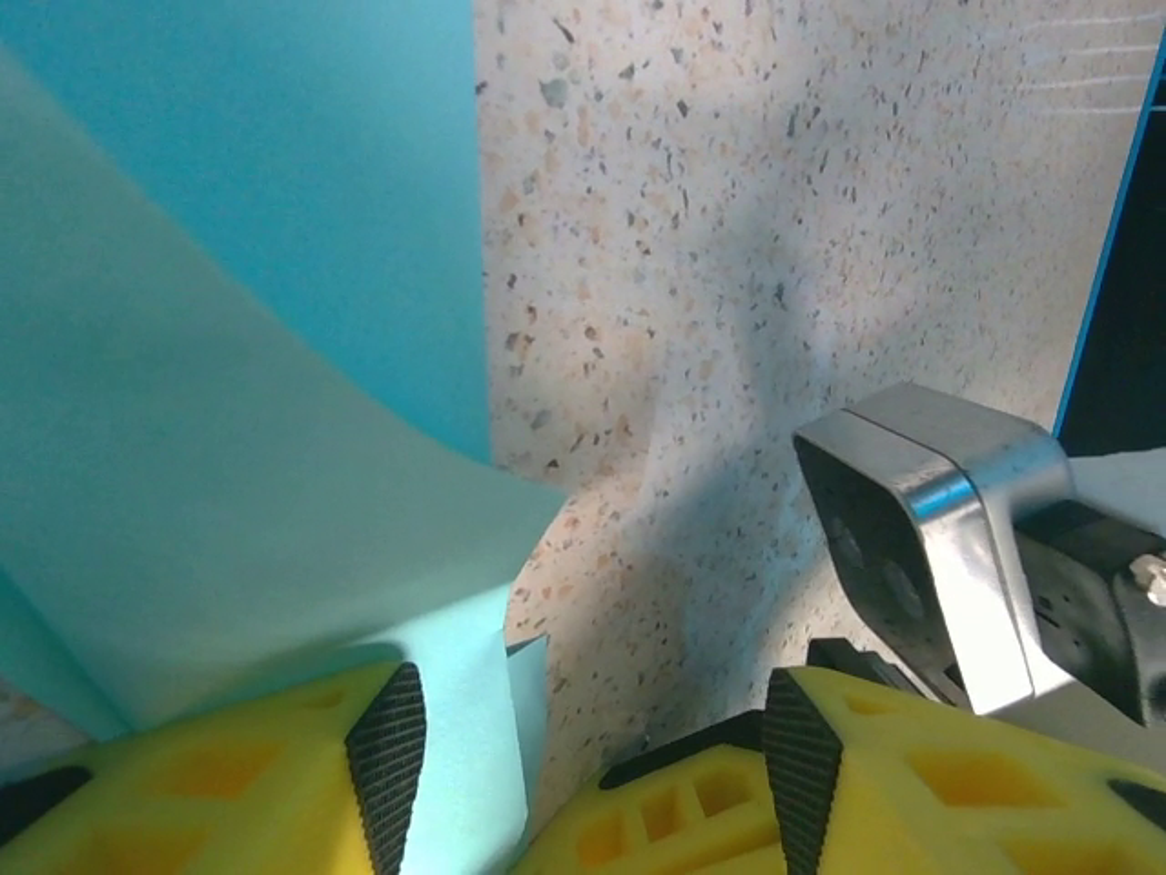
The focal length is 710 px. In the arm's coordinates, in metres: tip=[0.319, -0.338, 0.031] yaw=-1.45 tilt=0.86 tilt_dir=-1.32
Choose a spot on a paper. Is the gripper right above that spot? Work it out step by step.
Paper: at (225, 524)
Spot straight below the gripper: (493, 635)
Gap right in the image ~ -0.033 m
Gap up in the image ~ 0.032 m
Image right, in the arm's axes = (cos(yaw), sin(yaw)) = (cos(-1.45), sin(-1.45)) = (0.121, -0.993)
Image up, in the arm's axes = (-sin(yaw), cos(yaw)) = (0.993, 0.121)
Move = gap right * image right + gap up * image up = -0.033 * (0.121, -0.993) + 0.032 * (0.993, 0.121) = (0.028, 0.037) m
Target = tip + move = (0.319, -0.338) + (0.028, 0.037) = (0.347, -0.301) m
Length of the move = sqrt(0.028**2 + 0.037**2) = 0.046 m
Lined up (within 0.02 m)? 0.046 >= 0.02, so no
